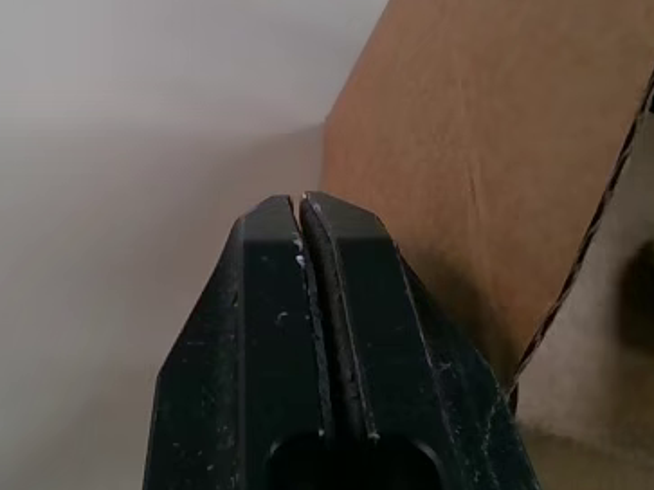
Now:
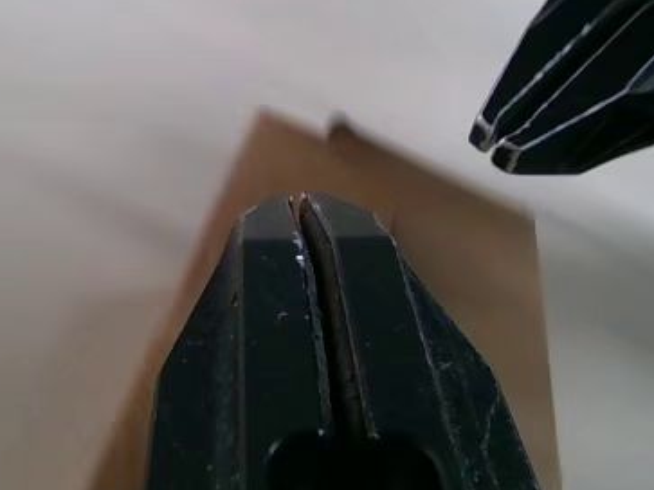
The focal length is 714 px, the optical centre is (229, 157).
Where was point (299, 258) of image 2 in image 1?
on the gripper
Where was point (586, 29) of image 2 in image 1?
moved
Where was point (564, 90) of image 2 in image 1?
moved
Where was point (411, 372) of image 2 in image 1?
on the gripper
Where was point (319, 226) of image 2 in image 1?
on the gripper
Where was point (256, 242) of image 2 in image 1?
on the gripper
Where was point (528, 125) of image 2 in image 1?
moved
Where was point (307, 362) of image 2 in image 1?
on the gripper
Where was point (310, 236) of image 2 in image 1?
on the gripper
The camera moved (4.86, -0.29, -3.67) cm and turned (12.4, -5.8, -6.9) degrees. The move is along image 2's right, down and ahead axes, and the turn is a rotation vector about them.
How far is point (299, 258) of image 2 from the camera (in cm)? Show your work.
Match in image 1: it moves with the camera, so can't triangulate
Estimated depth ≈ 7.4 cm
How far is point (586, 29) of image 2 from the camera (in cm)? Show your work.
Match in image 1: it moved, so can't triangulate
Estimated depth ≈ 11.1 cm
